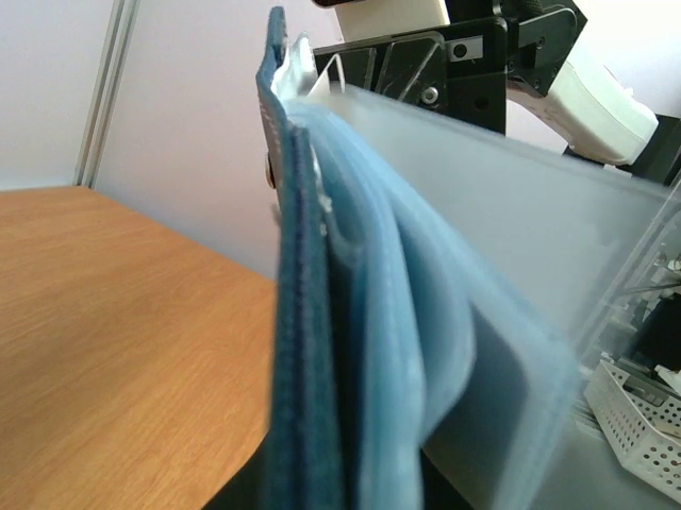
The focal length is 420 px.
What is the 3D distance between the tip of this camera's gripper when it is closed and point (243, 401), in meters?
0.41

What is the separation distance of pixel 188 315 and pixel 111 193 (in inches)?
17.50

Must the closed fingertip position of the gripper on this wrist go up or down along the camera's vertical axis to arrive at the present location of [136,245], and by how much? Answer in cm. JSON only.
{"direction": "up", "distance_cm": 4.4}

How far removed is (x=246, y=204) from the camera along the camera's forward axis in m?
0.81

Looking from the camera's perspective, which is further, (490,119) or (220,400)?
(220,400)

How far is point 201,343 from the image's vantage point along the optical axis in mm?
537

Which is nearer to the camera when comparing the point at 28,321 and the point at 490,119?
the point at 490,119

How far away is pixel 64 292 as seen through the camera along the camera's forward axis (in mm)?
517

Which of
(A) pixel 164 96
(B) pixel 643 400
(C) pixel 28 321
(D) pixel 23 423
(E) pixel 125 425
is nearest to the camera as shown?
(D) pixel 23 423

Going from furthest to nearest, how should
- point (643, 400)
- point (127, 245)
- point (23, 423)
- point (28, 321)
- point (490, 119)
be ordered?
1. point (643, 400)
2. point (127, 245)
3. point (28, 321)
4. point (23, 423)
5. point (490, 119)

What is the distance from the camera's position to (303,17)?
719mm

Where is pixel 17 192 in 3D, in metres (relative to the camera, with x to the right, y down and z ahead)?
(-0.547, -0.101, 0.706)

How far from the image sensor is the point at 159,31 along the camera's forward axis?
0.78m

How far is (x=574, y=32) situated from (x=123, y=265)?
625 millimetres

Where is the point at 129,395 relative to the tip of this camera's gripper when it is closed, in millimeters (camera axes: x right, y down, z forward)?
(-209, 110, 318)

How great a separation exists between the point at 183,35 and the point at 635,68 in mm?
767

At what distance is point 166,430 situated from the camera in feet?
1.30

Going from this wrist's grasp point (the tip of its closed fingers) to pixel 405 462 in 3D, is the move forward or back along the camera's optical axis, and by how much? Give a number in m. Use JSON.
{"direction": "back", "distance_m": 0.036}

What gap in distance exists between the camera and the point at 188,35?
767mm

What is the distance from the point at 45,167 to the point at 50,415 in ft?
1.96

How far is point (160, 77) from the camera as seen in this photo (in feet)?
2.61

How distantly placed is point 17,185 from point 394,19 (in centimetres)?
81.4

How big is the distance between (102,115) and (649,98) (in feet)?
3.18

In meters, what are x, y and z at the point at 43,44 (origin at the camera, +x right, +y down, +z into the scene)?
(-0.477, -0.338, 0.670)

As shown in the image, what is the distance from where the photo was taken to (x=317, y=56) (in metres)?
0.19

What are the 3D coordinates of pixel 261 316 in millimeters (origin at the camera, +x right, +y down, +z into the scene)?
(-121, 102, 663)

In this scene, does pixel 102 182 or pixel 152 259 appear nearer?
pixel 152 259
